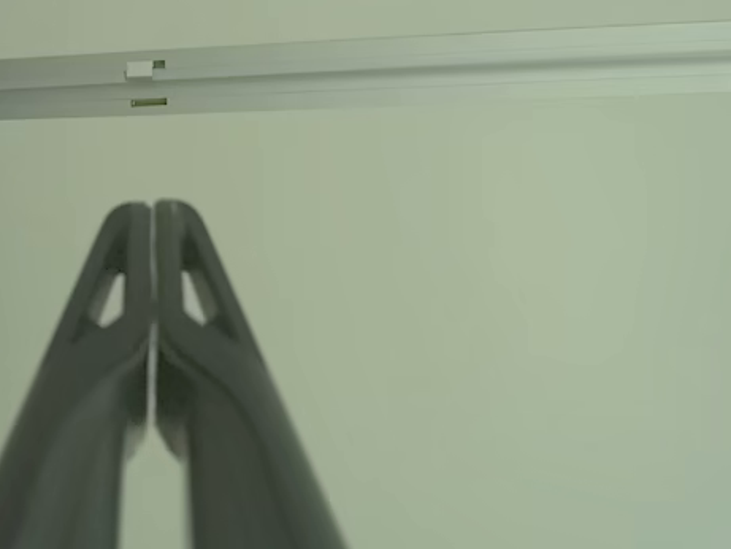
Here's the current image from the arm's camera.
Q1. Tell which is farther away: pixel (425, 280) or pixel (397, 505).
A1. pixel (397, 505)

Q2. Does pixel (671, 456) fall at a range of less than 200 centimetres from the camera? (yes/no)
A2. yes

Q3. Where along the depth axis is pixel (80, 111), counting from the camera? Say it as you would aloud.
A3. sixty-eight centimetres

